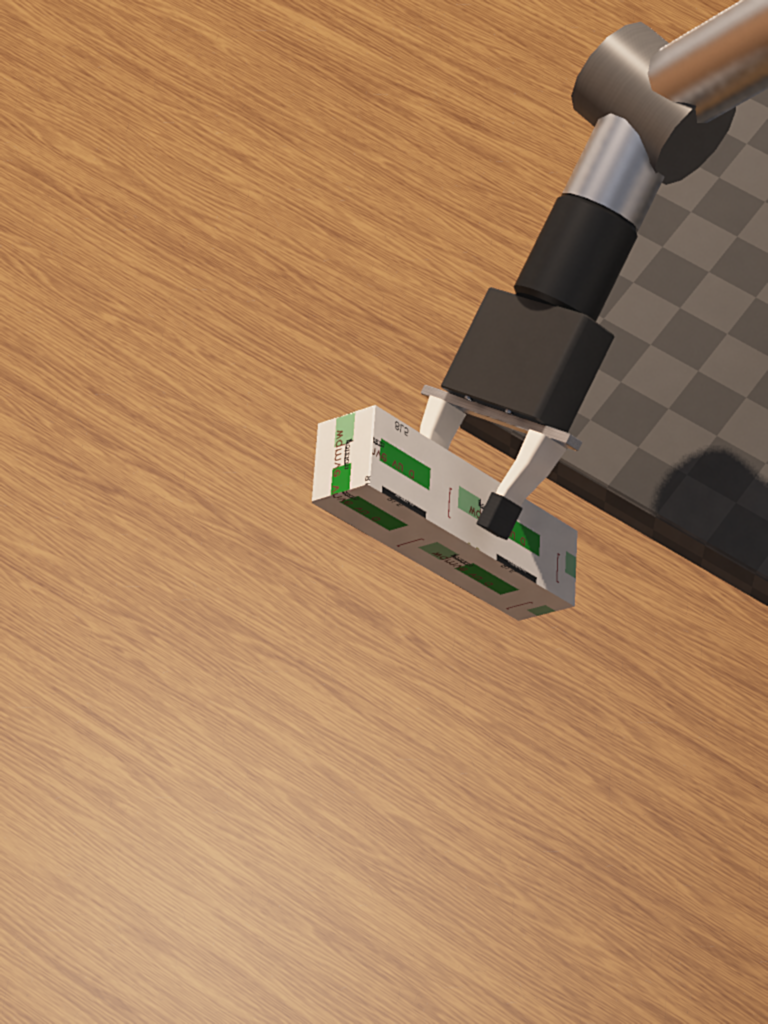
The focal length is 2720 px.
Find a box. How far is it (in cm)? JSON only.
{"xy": [441, 514], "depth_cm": 147.6}
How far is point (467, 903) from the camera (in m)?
2.387
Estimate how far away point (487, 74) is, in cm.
289.6
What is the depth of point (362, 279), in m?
2.750
